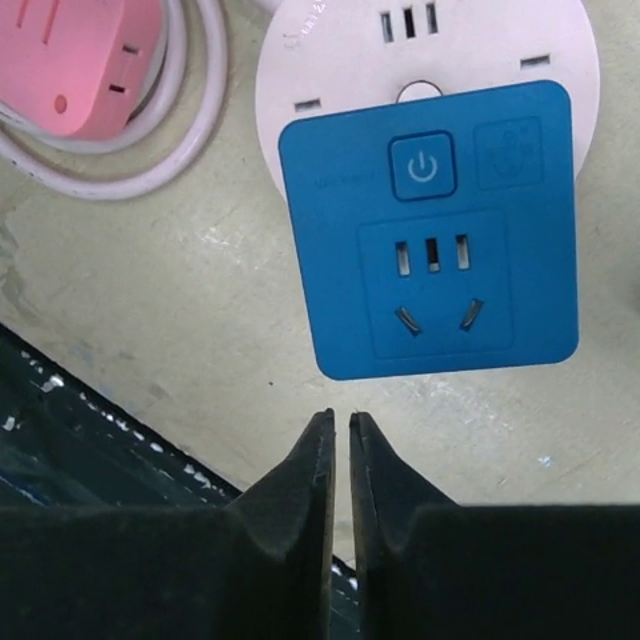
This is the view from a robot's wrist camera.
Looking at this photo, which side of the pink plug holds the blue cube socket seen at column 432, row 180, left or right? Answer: right
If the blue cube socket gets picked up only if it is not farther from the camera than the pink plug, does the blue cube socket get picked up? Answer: yes
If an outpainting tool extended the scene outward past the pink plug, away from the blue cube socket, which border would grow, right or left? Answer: left
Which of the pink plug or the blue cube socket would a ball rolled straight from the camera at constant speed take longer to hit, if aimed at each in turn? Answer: the pink plug
